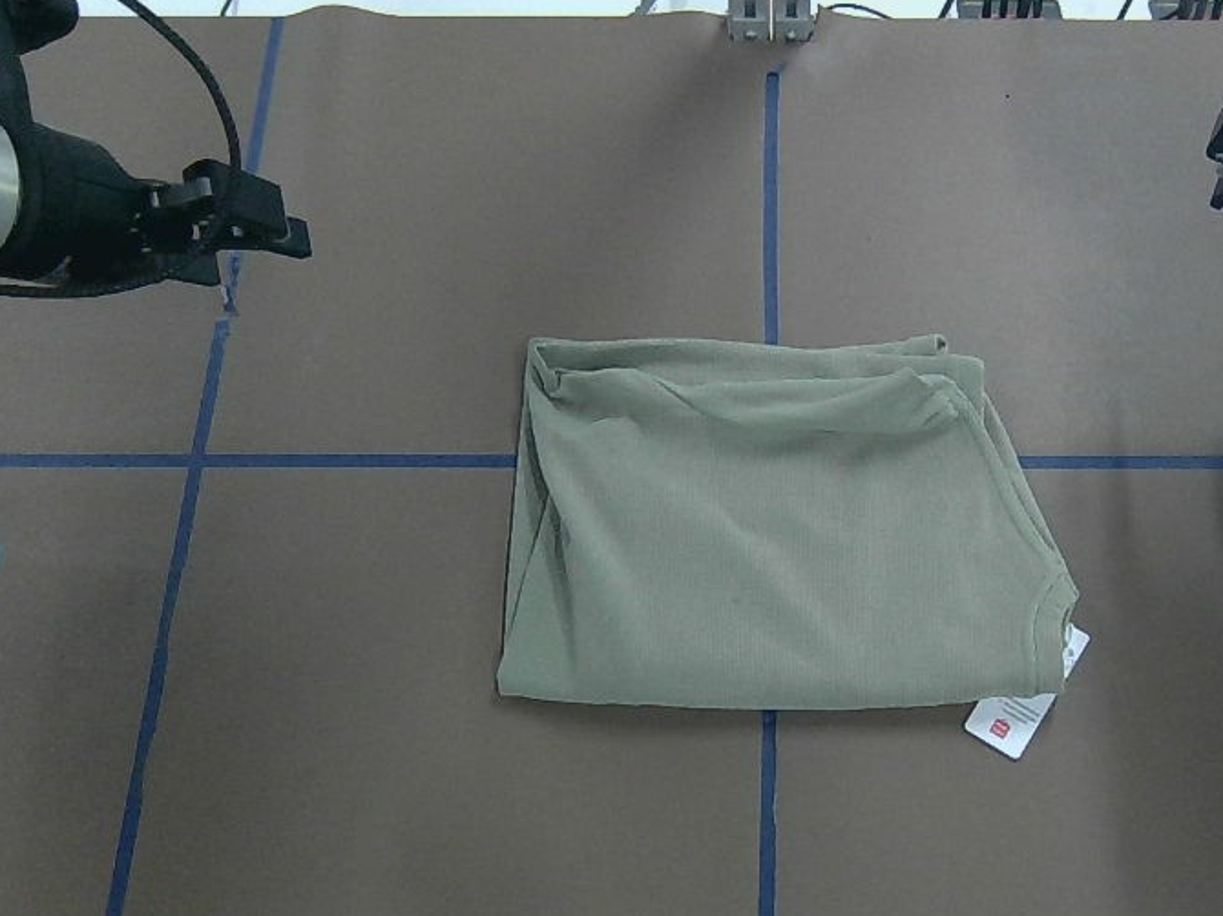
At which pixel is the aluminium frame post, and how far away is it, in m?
(769, 0), 0.991 m
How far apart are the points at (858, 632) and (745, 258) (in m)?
0.319
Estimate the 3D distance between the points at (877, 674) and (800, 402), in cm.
19.5
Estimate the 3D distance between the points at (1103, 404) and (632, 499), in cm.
34.6
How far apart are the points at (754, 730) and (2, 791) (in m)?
0.480
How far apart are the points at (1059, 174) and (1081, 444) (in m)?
0.234
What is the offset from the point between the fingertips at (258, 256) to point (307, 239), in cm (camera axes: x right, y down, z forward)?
3.9, -0.2, -2.7
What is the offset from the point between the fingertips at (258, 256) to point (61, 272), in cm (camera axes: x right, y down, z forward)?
-3.6, 4.6, -13.7
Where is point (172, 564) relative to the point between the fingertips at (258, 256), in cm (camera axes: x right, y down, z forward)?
-10.6, 17.7, 11.3
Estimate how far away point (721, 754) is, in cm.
82.5
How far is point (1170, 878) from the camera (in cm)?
79.7
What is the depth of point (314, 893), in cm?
79.0
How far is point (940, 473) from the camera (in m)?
0.883
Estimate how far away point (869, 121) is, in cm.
101.1
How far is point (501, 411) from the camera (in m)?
0.910
